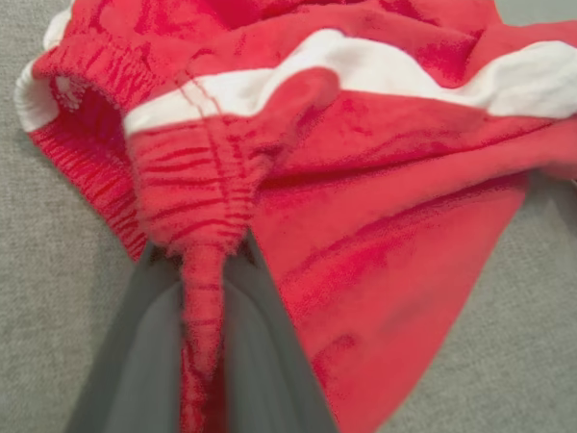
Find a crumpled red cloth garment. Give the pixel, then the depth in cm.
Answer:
(368, 156), 13.8 centimeters
